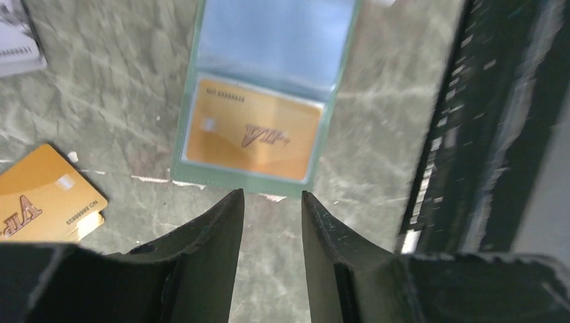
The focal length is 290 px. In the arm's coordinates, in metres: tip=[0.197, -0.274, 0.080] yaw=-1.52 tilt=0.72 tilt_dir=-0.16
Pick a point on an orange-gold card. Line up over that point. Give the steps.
Orange-gold card: at (254, 127)
Where the gripper would land: (260, 171)
Error right in the picture ≈ -0.004 m
Error up in the picture ≈ 0.032 m
Picture right, in the arm's axes = (cos(yaw), sin(yaw)) = (cos(-1.52), sin(-1.52)) = (0.051, -0.999)
Picture up, in the arm's axes = (-sin(yaw), cos(yaw)) = (0.999, 0.051)
Move = error right × picture right + error up × picture up = -0.004 × (0.051, -0.999) + 0.032 × (0.999, 0.051) = (0.032, 0.006) m
Target = tip + move = (0.197, -0.274) + (0.032, 0.006) = (0.229, -0.268) m
Length of the move = √(0.032² + 0.006²) = 0.033 m
Lined up to begin with (within 0.02 m)? 0.033 ≥ 0.02, so no
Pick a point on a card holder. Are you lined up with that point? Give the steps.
Card holder: at (267, 58)
Where the gripper would land: (260, 171)
Error right in the picture ≈ 0.004 m
Error up in the picture ≈ 0.078 m
Picture right, in the arm's axes = (cos(yaw), sin(yaw)) = (cos(-1.52), sin(-1.52)) = (0.051, -0.999)
Picture up, in the arm's axes = (-sin(yaw), cos(yaw)) = (0.999, 0.051)
Move = error right × picture right + error up × picture up = 0.004 × (0.051, -0.999) + 0.078 × (0.999, 0.051) = (0.078, 0.000) m
Target = tip + move = (0.197, -0.274) + (0.078, 0.000) = (0.275, -0.274) m
Length of the move = √(0.078² + 0.000²) = 0.078 m
Lined up (within 0.02 m)? 0.078 ≥ 0.02, so no
